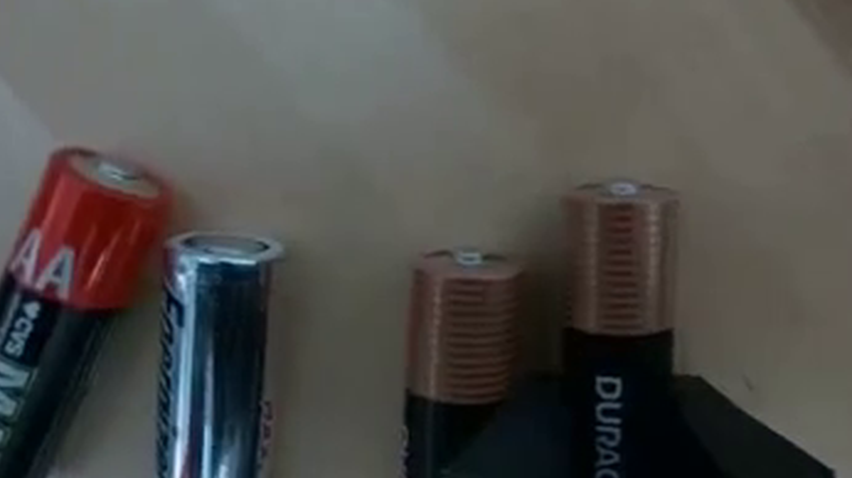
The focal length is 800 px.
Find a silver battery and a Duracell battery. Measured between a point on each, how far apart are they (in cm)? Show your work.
Silver battery: pixel (213, 407), depth ≈ 9.4 cm
Duracell battery: pixel (616, 380), depth ≈ 9.0 cm
Gap across the image ≈ 4.7 cm
Depth gap = 9.4 − 9.0 = 0.4 cm
Distance = √(gap across the image² + depth gap²) = √(4.7² + 0.4²) = 4.7 cm
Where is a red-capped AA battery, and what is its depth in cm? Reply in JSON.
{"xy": [35, 338], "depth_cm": 9.3}
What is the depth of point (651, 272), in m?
0.090
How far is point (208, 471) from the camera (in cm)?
9.5
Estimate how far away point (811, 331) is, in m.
0.103
